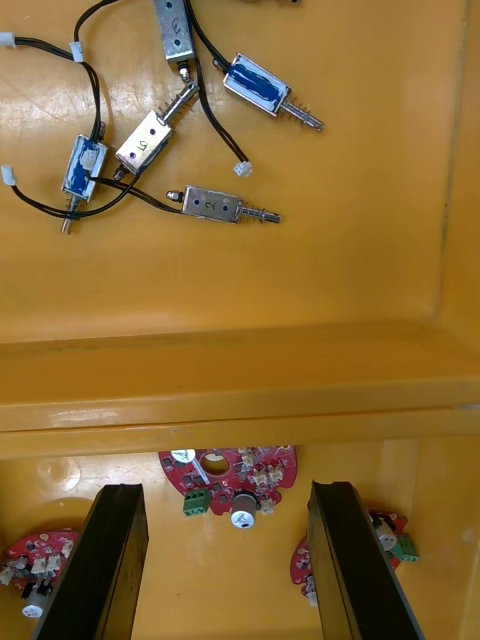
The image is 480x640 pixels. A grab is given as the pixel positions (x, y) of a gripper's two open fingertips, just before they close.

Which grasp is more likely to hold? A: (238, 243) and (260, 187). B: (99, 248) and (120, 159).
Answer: A

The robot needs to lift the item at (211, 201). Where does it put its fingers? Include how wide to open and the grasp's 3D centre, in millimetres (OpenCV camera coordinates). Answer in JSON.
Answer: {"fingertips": [[163, 217], [294, 189]], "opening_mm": 73, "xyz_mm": [-1, -58, 213]}

